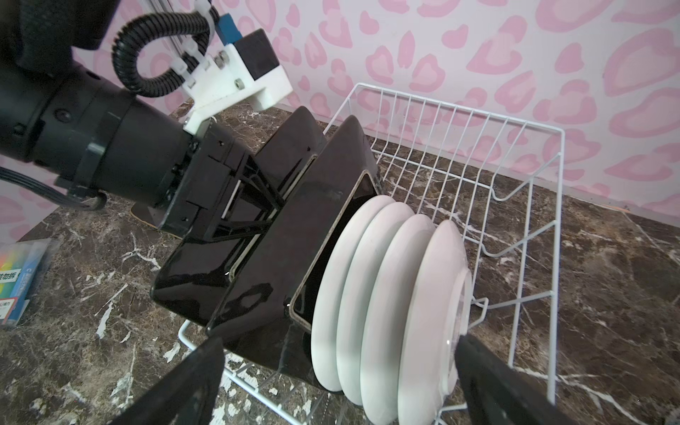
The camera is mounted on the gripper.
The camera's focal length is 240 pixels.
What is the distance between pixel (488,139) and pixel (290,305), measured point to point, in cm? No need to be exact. 48
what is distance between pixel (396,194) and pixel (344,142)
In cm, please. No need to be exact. 25
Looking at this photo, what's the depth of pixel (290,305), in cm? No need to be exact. 17
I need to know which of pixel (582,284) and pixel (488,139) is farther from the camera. pixel (488,139)
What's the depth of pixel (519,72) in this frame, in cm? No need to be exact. 36
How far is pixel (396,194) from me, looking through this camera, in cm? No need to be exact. 45
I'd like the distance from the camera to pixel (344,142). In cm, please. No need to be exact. 22
